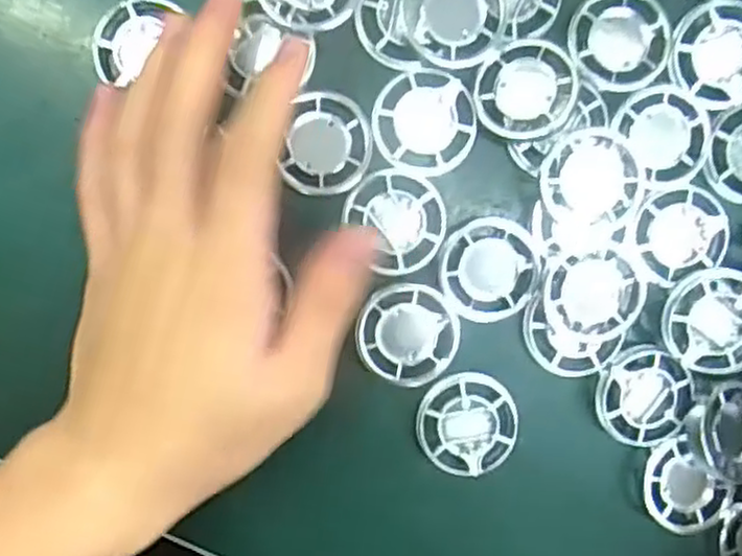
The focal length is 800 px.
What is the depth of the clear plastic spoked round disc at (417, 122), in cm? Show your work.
Edges: (426, 68), (426, 176)
Real size ≈ 4.1 cm
Size in the image = 176 − 68 = 108 px
Distance from the camera = focal length × real size ÷ size in the image = 800 × 4.1 ÷ 108 = 30.4 cm
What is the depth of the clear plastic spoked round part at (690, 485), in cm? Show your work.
Edges: (651, 449), (716, 523)
Real size ≈ 3.8 cm
Size in the image = √((716 − 651)² + (523 − 449)²) = 98 px
Distance from the camera = focal length × real size ÷ size in the image = 800 × 3.8 ÷ 98 = 31.0 cm
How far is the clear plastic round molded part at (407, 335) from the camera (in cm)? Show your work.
Edges: (354, 335), (460, 335)
Real size ≈ 4.0 cm
Size in the image = 460 − 354 = 106 px
Distance from the camera = focal length × real size ÷ size in the image = 800 × 4.0 ÷ 106 = 30.2 cm
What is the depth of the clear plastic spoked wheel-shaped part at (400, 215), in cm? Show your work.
Edges: (393, 168), (393, 276)
Real size ≈ 4.1 cm
Size in the image = 276 − 168 = 108 px
Distance from the camera = focal length × real size ÷ size in the image = 800 × 4.1 ÷ 108 = 30.4 cm
